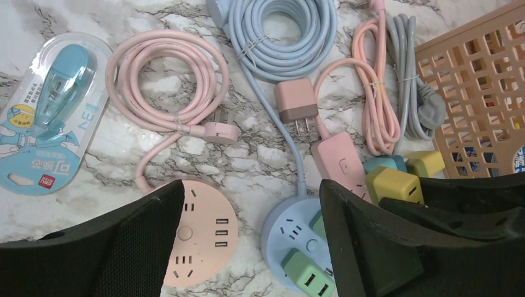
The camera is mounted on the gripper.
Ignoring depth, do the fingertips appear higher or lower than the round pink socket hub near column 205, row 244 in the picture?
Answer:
The fingertips are higher in the picture.
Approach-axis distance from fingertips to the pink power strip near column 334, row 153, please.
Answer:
That'd be 11.6 cm.
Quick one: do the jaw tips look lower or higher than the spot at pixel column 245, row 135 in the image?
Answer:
In the image, the jaw tips appear lower than the spot at pixel column 245, row 135.
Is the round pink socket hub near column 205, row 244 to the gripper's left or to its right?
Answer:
I'm going with left.
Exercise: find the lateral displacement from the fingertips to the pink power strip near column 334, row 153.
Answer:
Roughly 8.9 cm right for the pink power strip near column 334, row 153.
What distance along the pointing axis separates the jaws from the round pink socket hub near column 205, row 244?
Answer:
2.1 cm in the pointing direction.
